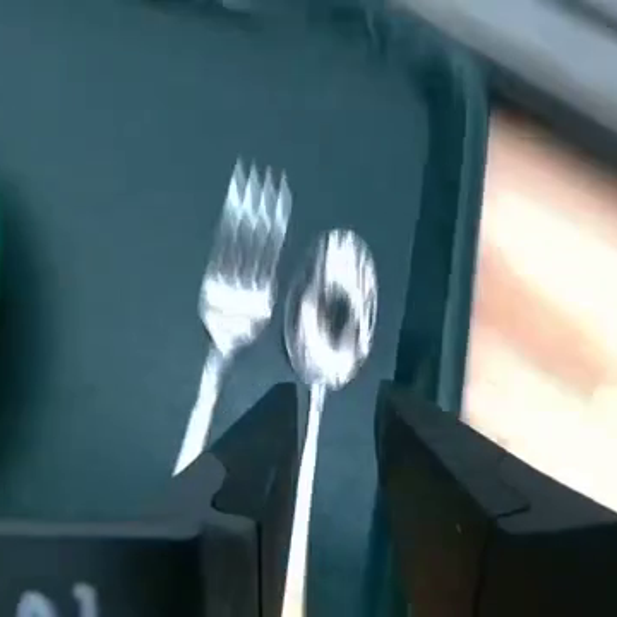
<question>How far away is the spoon from the hand's fingertips? Use cm. Round it.</question>
<answer>13 centimetres</answer>
<question>In a straight line, how far is the fork from the fingertips? Use cm. Round it.</question>
<answer>13 centimetres</answer>
